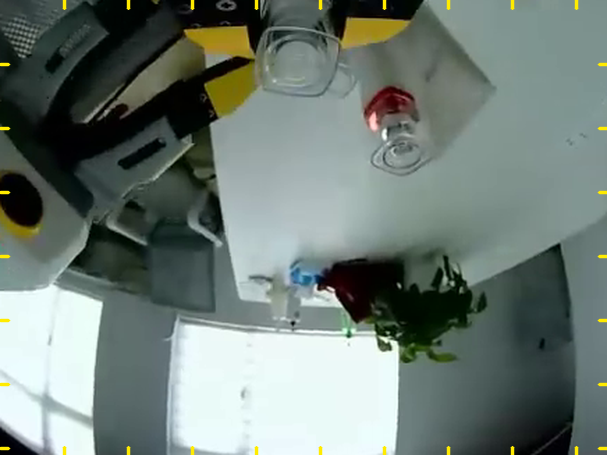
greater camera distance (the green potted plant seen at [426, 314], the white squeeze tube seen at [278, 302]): The white squeeze tube
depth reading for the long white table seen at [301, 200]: 0.59 metres
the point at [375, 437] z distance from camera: 1.91 metres
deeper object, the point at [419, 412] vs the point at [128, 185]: The point at [419, 412]
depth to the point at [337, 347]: 2.22 metres
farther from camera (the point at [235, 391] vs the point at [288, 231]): The point at [235, 391]
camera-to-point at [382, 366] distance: 2.18 metres
